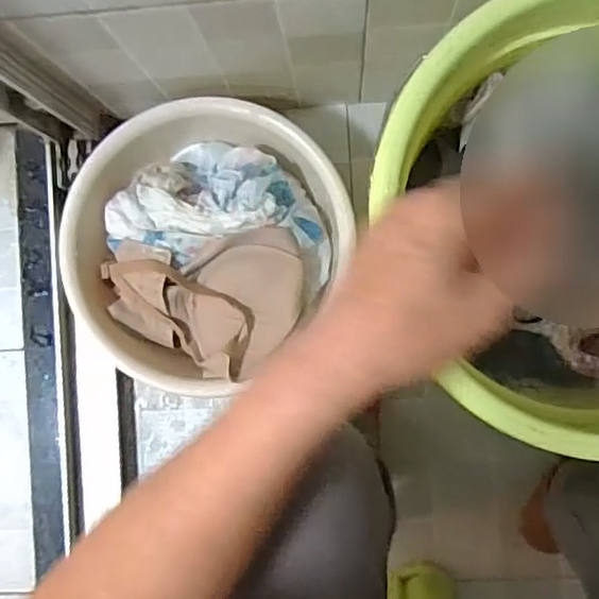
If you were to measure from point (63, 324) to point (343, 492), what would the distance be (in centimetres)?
52.1

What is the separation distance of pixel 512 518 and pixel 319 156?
1.604ft

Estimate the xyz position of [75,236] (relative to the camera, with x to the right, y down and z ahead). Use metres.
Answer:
(-0.244, -0.069, 0.694)

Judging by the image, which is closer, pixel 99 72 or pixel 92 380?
pixel 99 72

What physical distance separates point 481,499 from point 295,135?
0.486 meters

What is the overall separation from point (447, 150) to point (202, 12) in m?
0.244

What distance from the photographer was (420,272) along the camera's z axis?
0.872 feet

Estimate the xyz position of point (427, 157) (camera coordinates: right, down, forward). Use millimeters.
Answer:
(114, -126, 568)

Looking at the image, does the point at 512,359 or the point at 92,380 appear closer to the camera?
the point at 512,359

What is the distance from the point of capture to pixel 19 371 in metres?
0.805

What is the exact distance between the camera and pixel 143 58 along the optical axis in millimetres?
626

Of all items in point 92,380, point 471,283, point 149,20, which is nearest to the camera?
point 471,283

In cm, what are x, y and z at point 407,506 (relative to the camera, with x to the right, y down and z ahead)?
(13.1, 25.2, 77.7)

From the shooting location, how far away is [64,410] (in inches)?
30.49

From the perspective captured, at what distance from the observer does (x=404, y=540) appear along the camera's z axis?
0.775 metres

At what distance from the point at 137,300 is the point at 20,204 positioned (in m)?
0.222

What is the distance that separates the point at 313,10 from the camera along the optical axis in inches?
21.56

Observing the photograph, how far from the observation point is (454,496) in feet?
2.557

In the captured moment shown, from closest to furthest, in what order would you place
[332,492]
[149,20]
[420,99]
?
[332,492]
[420,99]
[149,20]

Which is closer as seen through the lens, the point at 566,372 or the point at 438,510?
the point at 566,372

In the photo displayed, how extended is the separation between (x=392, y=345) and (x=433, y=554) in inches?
23.59

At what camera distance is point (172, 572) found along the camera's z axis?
0.926 feet

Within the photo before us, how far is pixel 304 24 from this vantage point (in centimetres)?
57.6
